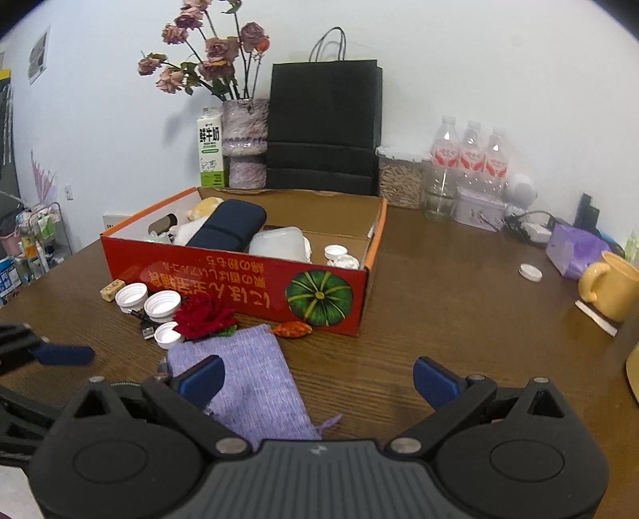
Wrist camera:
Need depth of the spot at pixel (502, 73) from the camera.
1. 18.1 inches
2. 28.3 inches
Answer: 1.
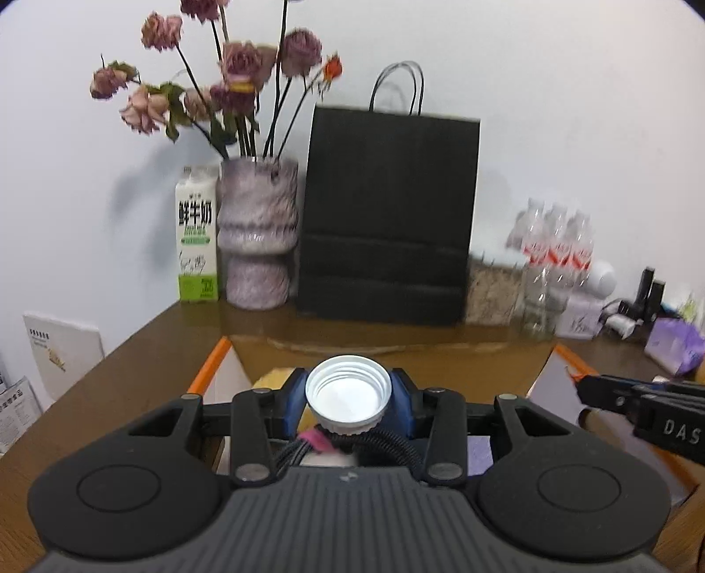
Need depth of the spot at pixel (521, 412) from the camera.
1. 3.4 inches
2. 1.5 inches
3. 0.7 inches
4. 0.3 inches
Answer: 1.
